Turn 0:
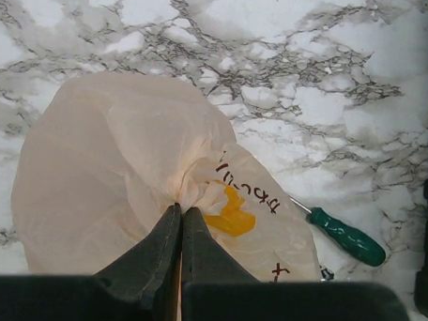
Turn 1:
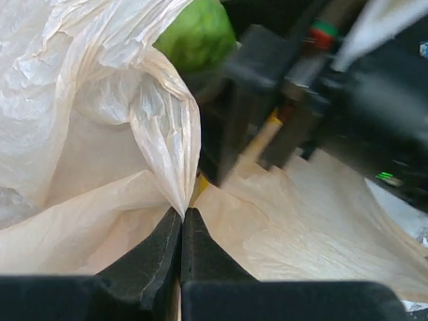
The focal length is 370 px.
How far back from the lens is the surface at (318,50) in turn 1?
12.8 cm from the camera.

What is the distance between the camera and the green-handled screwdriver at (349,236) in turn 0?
Close to 37.1 cm.

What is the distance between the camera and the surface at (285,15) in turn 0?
Close to 40.0 cm.

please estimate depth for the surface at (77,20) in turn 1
About 15.3 cm.

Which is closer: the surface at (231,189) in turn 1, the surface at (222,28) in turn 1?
Going with the surface at (222,28) in turn 1.

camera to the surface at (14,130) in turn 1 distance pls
About 16.9 cm from the camera.

